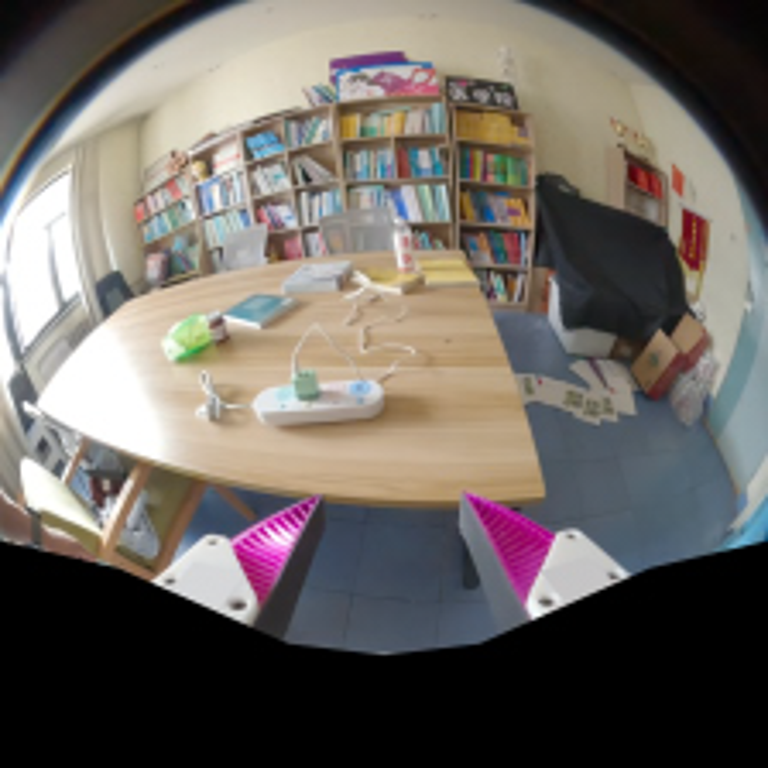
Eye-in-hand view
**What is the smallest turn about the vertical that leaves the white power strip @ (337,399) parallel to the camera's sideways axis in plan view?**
3 degrees

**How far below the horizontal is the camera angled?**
39 degrees

